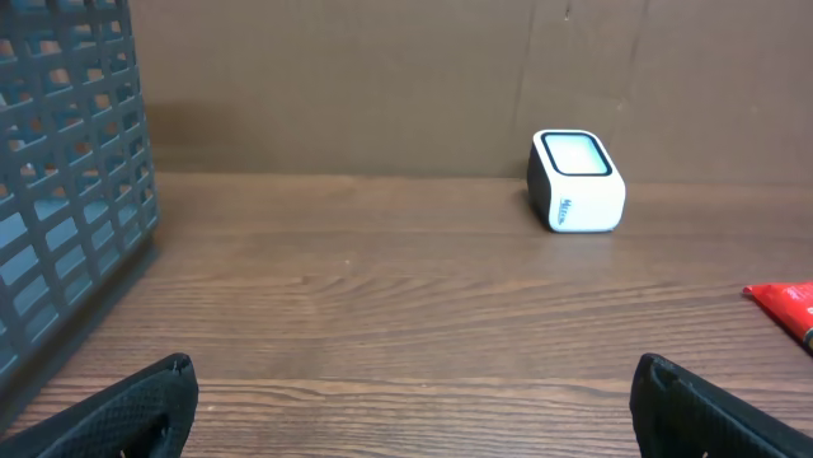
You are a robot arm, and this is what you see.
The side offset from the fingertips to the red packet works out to 32.8 cm to the right.
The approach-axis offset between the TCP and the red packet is 22.3 cm.
